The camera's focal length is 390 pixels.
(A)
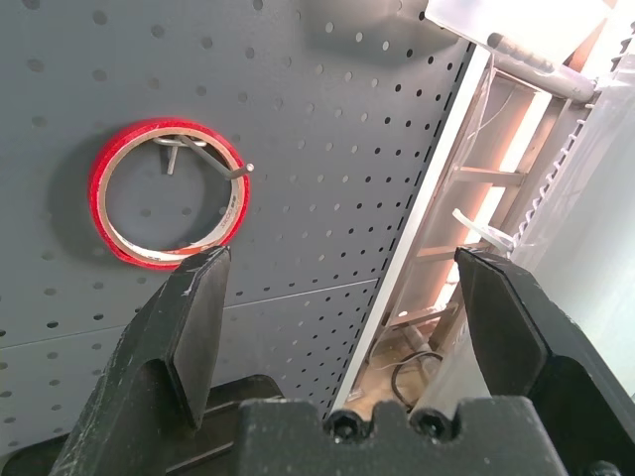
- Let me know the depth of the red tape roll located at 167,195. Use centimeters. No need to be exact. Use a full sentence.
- Looking through the camera, the red tape roll located at 167,195 is about 24 cm away.
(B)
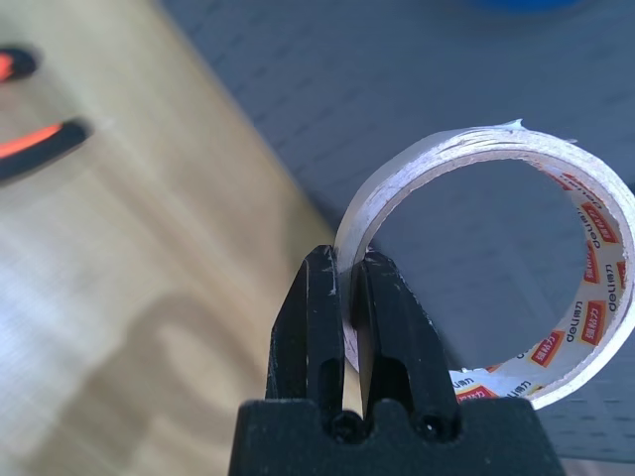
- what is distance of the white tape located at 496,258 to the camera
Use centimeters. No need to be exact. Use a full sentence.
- Relative to the camera, the white tape located at 496,258 sits at a depth of 28 cm.
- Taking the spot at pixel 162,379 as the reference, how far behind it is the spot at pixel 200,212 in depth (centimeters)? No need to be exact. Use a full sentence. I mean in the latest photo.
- The depth gap between the spot at pixel 162,379 and the farther spot at pixel 200,212 is 5 cm.
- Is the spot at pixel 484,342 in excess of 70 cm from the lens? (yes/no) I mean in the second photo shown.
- no
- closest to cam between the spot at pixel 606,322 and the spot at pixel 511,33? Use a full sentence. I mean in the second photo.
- Of the spot at pixel 606,322 and the spot at pixel 511,33, the one in front from the camera's view is the spot at pixel 606,322.
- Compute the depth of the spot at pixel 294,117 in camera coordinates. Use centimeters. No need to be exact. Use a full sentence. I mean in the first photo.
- The spot at pixel 294,117 has a depth from the camera of 26 cm.
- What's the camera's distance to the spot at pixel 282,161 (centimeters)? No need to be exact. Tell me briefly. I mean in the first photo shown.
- The spot at pixel 282,161 sits 27 cm from the camera.
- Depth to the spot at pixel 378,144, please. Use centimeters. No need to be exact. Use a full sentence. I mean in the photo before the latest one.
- The camera sees the spot at pixel 378,144 at a depth of 32 cm.
